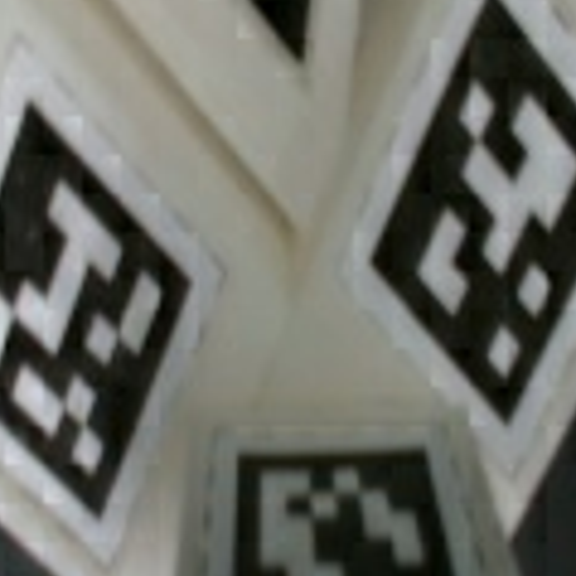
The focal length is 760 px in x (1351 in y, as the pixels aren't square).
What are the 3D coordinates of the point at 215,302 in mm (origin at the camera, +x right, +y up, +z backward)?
(-8, -1, -87)

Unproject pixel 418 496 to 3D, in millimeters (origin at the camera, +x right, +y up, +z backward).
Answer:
(13, -11, -73)

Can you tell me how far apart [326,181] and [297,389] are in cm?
1.4

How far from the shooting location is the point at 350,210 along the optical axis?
0.086 meters

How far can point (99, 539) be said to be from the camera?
9.2 centimetres

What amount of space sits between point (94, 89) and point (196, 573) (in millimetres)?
33

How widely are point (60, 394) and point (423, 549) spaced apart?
0.145 ft

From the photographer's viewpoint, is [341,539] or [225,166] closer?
[341,539]

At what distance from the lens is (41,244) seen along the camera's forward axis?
0.279 ft

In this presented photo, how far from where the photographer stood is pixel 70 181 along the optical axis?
0.275 feet

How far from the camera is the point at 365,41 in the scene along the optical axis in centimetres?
9.5

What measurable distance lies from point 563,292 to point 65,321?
0.187ft

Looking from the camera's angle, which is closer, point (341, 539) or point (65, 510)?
point (341, 539)

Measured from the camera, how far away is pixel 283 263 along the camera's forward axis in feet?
0.297

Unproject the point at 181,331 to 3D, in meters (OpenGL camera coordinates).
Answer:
(-0.012, -0.003, -0.088)

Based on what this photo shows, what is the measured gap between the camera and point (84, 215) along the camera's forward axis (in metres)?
0.085

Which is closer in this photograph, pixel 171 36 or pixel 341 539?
pixel 341 539

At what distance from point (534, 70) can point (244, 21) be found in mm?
33

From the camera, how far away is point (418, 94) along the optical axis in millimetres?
84

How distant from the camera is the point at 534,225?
0.284ft
